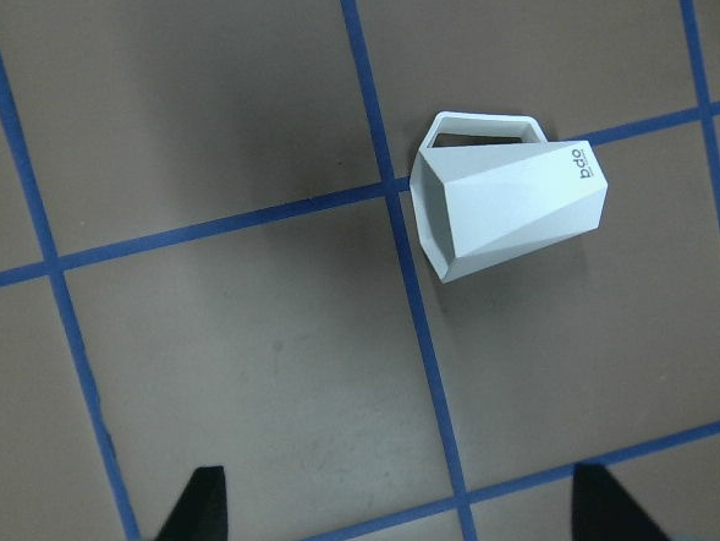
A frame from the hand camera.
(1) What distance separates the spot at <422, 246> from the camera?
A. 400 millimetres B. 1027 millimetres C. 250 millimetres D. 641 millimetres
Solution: A
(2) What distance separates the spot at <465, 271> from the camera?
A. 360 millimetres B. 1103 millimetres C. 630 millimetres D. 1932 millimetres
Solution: A
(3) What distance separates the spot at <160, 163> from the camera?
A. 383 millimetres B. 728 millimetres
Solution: A
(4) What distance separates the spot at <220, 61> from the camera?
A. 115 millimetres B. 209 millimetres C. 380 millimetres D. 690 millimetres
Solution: C
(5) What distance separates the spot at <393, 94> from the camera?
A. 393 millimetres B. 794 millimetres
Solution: A
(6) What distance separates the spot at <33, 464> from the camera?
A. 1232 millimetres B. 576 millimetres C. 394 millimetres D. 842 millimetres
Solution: C
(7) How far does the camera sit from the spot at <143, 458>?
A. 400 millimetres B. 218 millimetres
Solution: A
